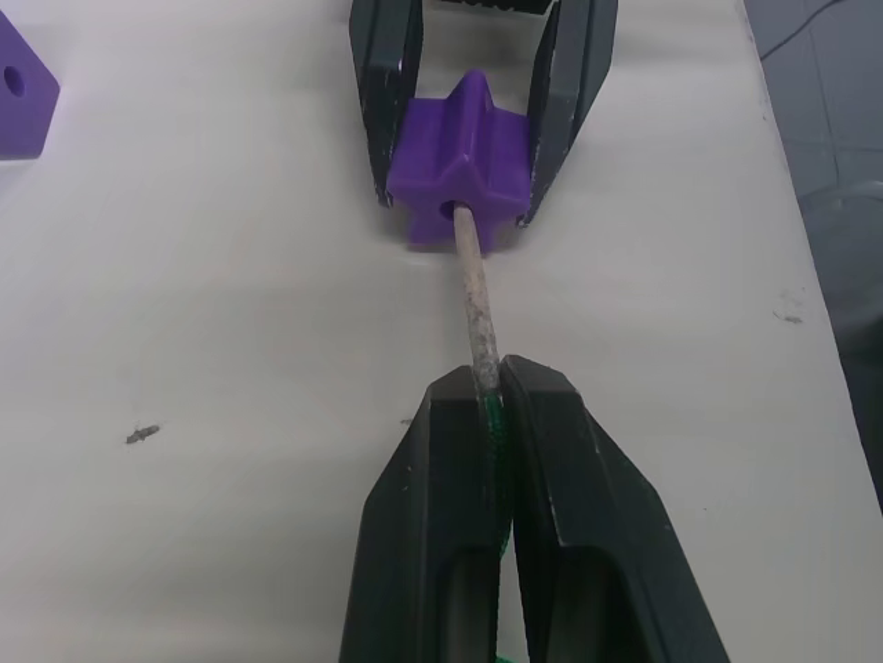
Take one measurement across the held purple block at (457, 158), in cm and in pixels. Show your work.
True span ≈ 3.0 cm
Opposite edges: (394, 152), (530, 165)
Span in the image = sqrt((530 - 394)^2 + (165 - 152)^2) = 137 px
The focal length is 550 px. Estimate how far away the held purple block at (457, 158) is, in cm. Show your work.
Depth = focal length * true span / span in the image = 550 * 3.0 / 137 = 12.0 cm
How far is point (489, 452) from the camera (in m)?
0.071
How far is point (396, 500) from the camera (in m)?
0.066
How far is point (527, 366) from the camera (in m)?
0.092
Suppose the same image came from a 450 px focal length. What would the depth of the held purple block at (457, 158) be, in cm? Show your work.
Depth = focal length * true span / span in the image = 450 * 3.0 / 137 = 9.9 cm
